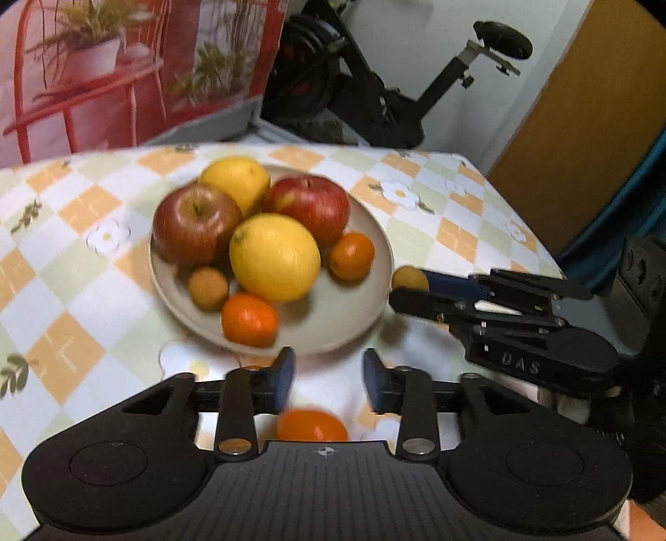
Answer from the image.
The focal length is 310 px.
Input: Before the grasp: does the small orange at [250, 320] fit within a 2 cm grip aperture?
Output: No
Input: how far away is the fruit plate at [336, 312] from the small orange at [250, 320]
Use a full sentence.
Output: Going straight from the small orange at [250, 320] to the fruit plate at [336, 312] covers 7.4 cm.
